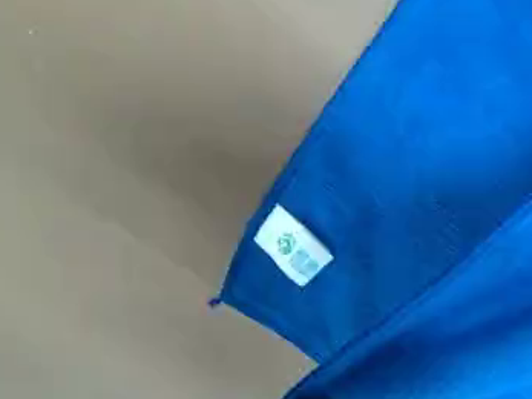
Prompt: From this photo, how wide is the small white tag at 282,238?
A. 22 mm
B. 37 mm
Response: A.

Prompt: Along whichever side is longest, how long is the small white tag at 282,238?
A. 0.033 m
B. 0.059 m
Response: A.

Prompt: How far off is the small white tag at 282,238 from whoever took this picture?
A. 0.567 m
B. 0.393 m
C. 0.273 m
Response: C.

